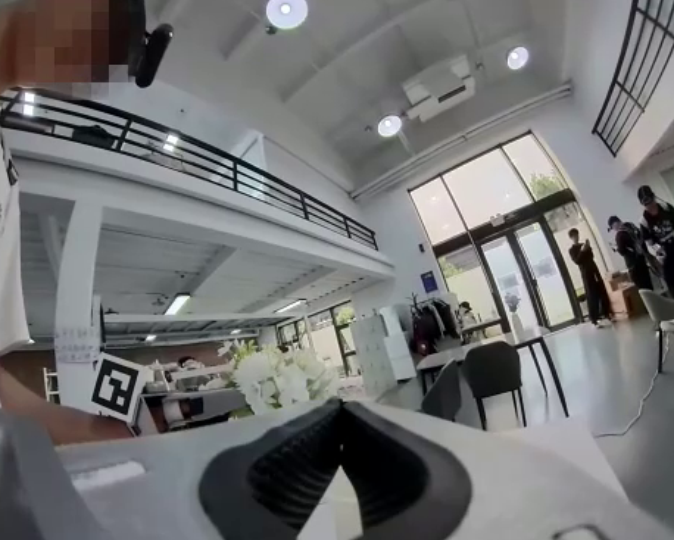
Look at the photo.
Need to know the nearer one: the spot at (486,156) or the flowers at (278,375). The flowers at (278,375)
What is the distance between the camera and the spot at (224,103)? 3.17 meters
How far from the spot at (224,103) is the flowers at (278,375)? 4.60 meters
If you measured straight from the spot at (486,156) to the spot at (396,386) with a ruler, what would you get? 5.70 meters
